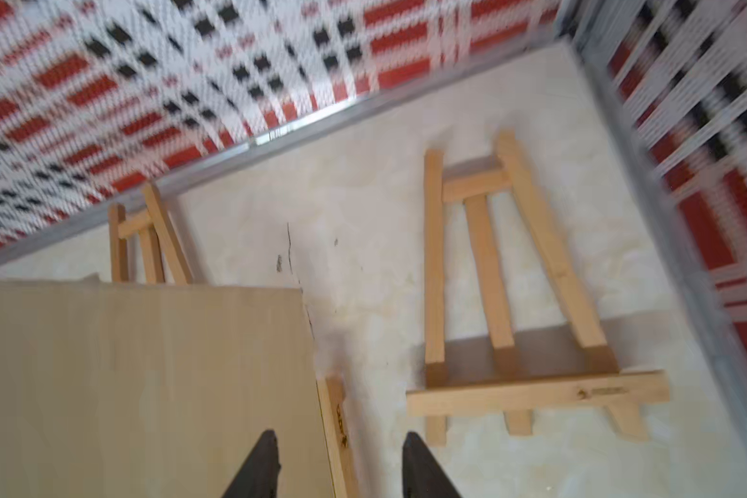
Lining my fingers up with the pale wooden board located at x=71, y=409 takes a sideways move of 15 centimetres left.
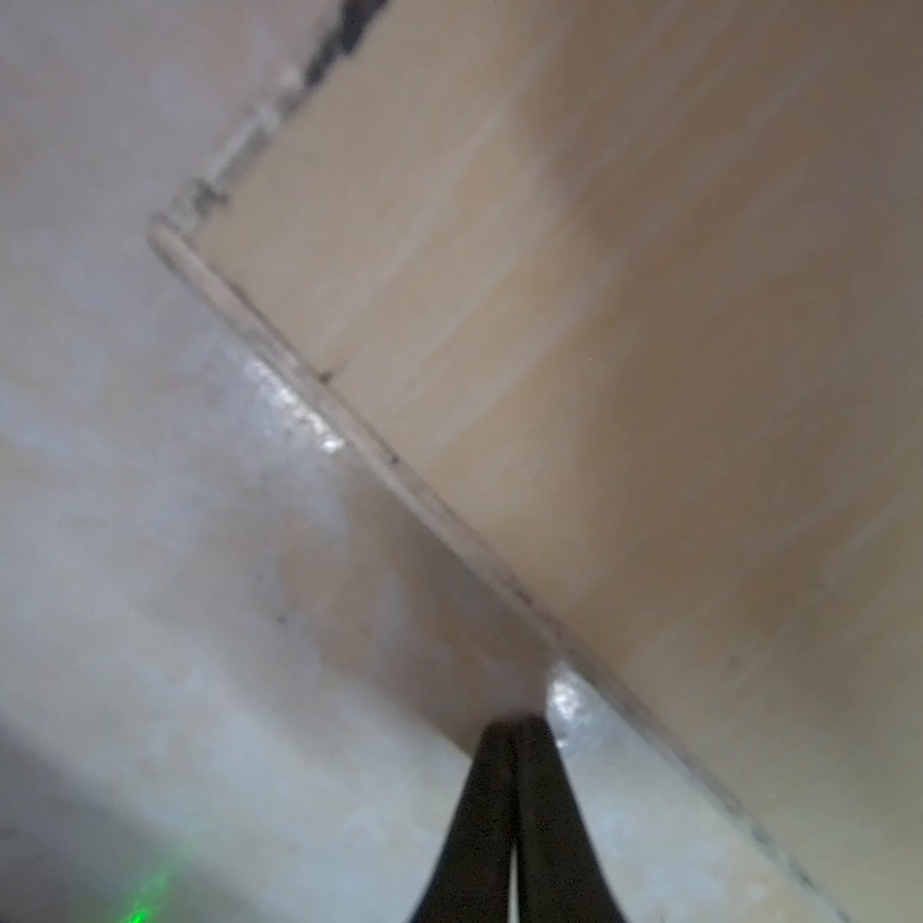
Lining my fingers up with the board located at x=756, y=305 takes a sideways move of 3 centimetres right.
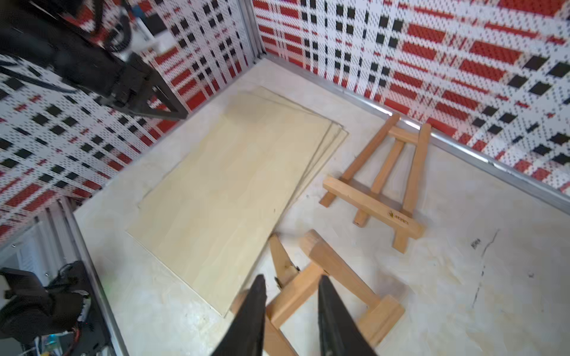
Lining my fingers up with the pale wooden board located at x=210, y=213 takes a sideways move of 17 centimetres left.
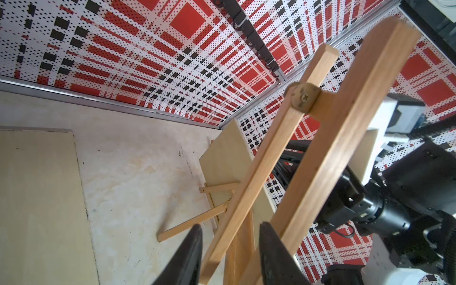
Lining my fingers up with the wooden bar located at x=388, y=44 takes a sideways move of 8 centimetres right.
